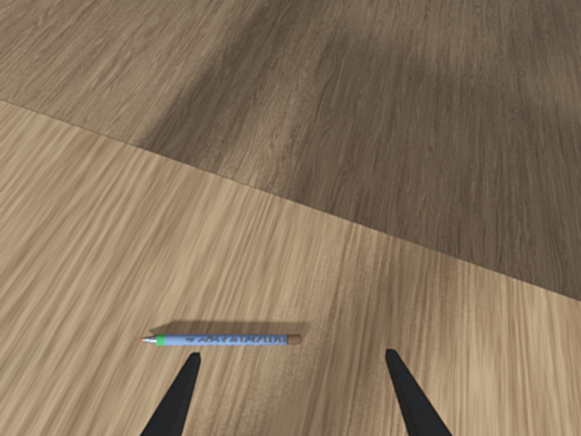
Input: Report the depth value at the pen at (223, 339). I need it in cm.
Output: ~27.0 cm
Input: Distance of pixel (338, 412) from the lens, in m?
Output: ~0.272 m
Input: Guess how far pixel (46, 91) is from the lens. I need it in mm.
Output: ~1063 mm
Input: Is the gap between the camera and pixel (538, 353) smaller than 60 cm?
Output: Yes
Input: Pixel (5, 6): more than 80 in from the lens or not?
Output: No
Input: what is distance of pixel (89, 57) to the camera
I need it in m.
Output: ~1.153 m
